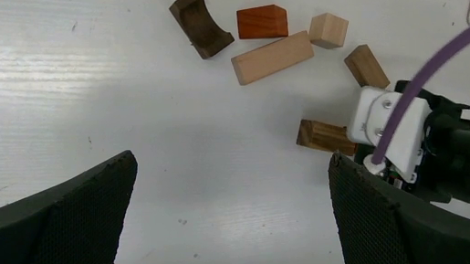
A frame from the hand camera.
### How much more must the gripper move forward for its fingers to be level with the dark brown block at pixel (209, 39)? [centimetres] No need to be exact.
19 cm

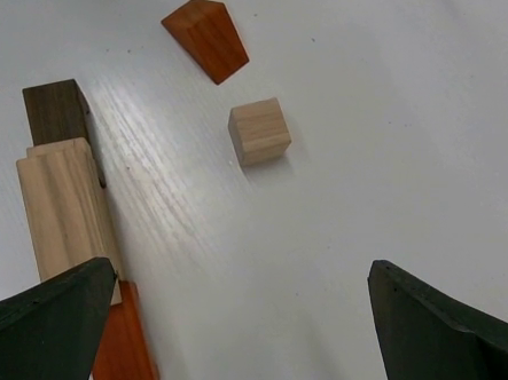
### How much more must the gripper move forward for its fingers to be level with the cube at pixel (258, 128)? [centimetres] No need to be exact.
13 cm

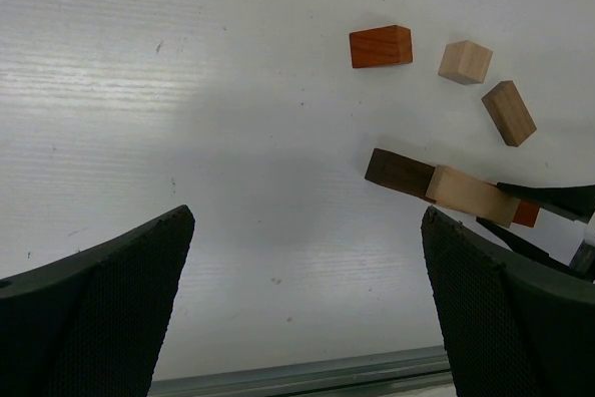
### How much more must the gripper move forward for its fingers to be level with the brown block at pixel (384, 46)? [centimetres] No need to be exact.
20 cm

